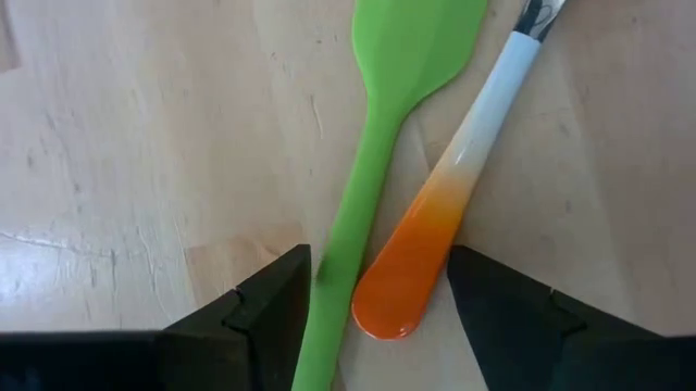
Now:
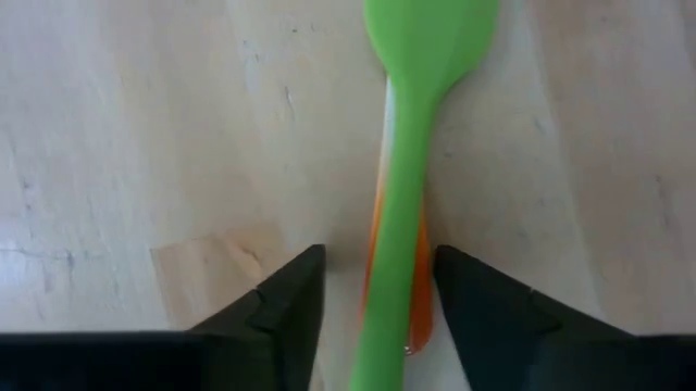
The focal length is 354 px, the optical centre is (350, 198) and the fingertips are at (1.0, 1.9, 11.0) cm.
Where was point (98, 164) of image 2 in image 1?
[140, 167]
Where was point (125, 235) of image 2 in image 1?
[162, 233]
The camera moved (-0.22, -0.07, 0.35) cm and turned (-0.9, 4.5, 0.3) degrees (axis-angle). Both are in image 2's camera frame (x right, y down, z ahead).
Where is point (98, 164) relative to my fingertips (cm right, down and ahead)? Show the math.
Match in image 1: (140, 167)
Lens distortion: small
Corrected for the turn = (140, 167) rotated by (0.9, -4.5, -0.3) degrees = (100, 161)
Disparity in y = 161 - 164 = -3 px, too small to triangulate
Estimated depth ≈ 10.5 cm
Right of the camera = (x - centre x) × depth / focal length = (98 - 350) × 10.5 / 354 = -7.5 cm
Down from the camera = (y - centre y) × depth / focal length = (164 - 198) × 10.5 / 354 = -1.0 cm
From the fingertips = (right, down, depth) - fingertips = (-7.5, -1.0, 10.5) - (1.0, 1.9, 11.0) = (-8.5, -2.9, -0.5) cm
If I closed now, would that point be between the fingertips? no
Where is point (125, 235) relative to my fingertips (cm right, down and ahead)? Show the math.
Match in image 1: (162, 233)
Lens distortion: small
Corrected for the turn = (162, 233) rotated by (0.9, -4.5, -0.3) degrees = (125, 230)
Disparity in y = 230 - 235 = -5 px, too small to triangulate
Estimated depth ≈ 10.6 cm
Right of the camera = (x - centre x) × depth / focal length = (125 - 350) × 10.6 / 354 = -6.7 cm
Down from the camera = (y - centre y) × depth / focal length = (235 - 198) × 10.6 / 354 = 1.1 cm
From the fingertips = (right, down, depth) - fingertips = (-6.7, 1.1, 10.6) - (1.0, 1.9, 11.0) = (-7.7, -0.8, -0.4) cm
If I closed now, would that point be between the fingertips? no
